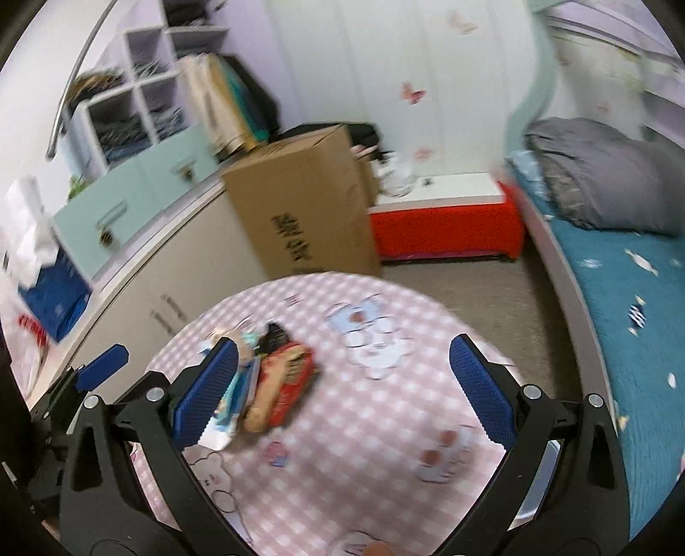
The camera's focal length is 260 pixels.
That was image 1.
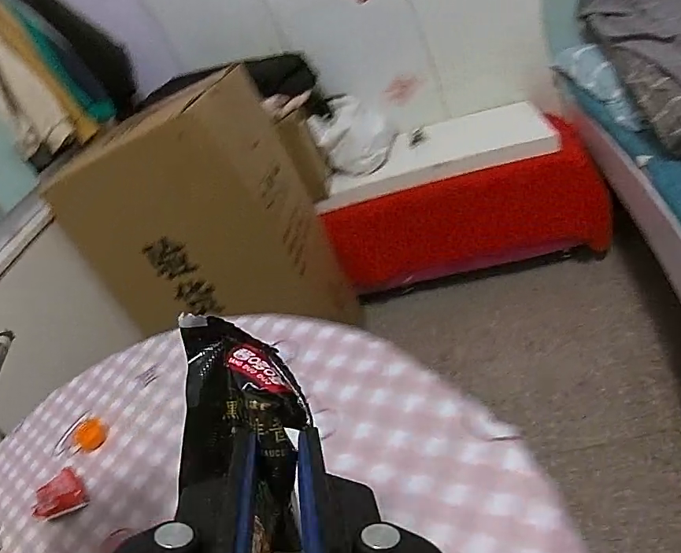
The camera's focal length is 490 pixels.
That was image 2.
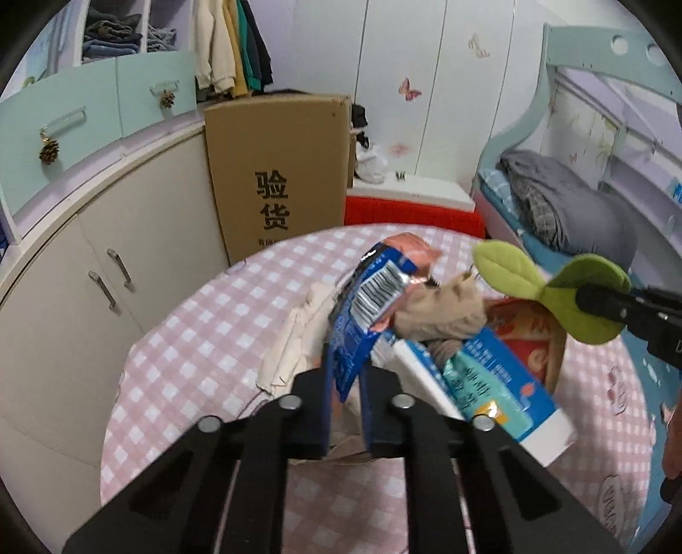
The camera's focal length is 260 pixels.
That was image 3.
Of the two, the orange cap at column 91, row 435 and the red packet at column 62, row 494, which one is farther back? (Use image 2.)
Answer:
the orange cap
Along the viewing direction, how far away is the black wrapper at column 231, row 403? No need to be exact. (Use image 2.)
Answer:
118 millimeters
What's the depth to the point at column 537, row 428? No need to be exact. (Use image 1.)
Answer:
48 millimeters
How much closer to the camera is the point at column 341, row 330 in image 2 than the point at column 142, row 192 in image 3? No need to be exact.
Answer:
89 millimeters
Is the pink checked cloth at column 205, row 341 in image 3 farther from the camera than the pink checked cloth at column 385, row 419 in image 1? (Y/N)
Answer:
N
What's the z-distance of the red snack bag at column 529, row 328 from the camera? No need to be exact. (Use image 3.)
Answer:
150 millimeters
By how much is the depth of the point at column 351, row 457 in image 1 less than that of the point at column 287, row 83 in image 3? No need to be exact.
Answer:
827 millimeters
